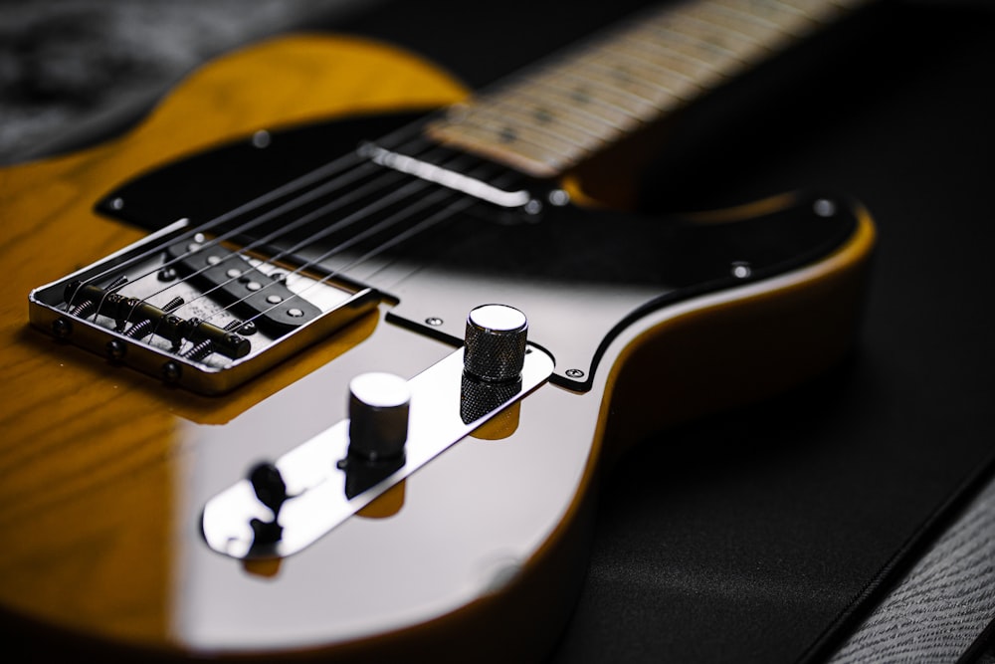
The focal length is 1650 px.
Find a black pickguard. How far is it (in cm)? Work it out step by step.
Pixel: (486, 246)
Edges: (103, 198), (838, 246)
Size in pixels = sqrt((838 - 103)**2 + (246 - 198)**2) = 737 px
Real size ~ 26.0 cm
Depth = focal length * real size / size in pixels = 1650 * 26.0 / 737 = 58.2 cm
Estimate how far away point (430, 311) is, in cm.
54.2
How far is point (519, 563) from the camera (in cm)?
45.5
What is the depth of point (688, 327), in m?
0.560
